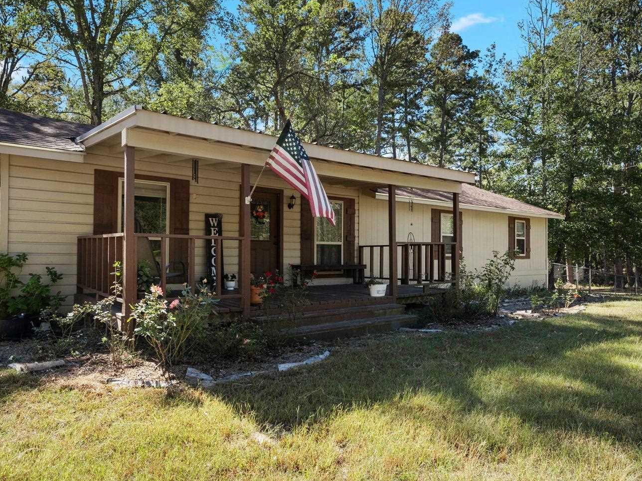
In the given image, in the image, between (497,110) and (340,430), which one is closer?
(340,430)

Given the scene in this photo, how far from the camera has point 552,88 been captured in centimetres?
2112

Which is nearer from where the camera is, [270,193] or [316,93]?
[270,193]

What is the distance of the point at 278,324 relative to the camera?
20.6 ft

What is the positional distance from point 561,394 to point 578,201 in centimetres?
1893

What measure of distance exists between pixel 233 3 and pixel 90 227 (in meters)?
13.6

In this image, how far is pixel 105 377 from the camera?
480 centimetres

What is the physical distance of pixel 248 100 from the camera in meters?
19.7

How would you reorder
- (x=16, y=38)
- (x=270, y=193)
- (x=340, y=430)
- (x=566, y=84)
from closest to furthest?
(x=340, y=430), (x=270, y=193), (x=16, y=38), (x=566, y=84)

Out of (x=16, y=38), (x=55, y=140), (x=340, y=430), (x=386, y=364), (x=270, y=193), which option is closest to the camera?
(x=340, y=430)

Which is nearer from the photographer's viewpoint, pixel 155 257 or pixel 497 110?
pixel 155 257

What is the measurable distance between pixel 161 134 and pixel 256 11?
13939 mm

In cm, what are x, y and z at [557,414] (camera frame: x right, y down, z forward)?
(194, 143, 361)

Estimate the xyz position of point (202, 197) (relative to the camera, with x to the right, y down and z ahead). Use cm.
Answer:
(-211, -77, 845)

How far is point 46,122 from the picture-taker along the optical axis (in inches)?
346

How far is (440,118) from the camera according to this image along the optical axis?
2464 cm

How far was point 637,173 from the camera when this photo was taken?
19.8 m

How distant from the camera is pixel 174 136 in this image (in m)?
5.80

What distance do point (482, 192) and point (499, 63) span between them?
37.5 feet

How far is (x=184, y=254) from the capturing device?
8255 mm

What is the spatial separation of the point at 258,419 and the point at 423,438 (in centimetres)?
128

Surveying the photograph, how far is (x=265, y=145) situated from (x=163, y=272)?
2.22 m

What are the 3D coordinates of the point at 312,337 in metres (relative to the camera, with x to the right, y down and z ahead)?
(-0.11, 1.46, 6.87)
